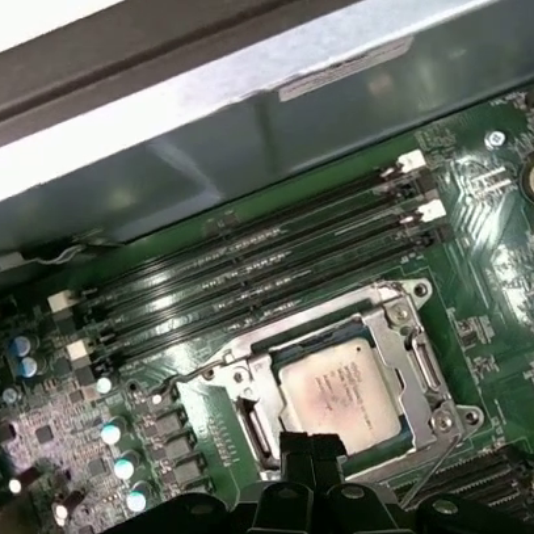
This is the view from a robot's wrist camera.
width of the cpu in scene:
1.6 inches
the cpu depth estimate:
8.1 inches
